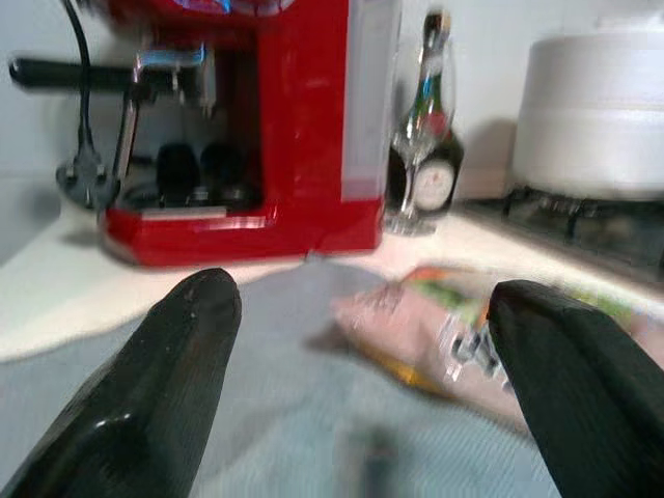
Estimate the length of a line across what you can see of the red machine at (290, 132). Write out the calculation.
Real size ≈ 23.3 cm
Edge pixels: (120, 132), (388, 132)
Size in the image = 388 - 120 = 268 px
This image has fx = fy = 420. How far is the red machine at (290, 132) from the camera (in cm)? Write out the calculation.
Distance = focal length × real size / size in the image = 420 × 23.3 / 268 = 36.5 cm
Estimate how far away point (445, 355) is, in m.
0.195
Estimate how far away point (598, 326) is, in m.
0.071
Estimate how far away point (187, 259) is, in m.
0.353
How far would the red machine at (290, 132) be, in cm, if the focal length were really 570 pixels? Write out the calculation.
Distance = focal length × real size / size in the image = 570 × 23.3 / 268 = 49.6 cm
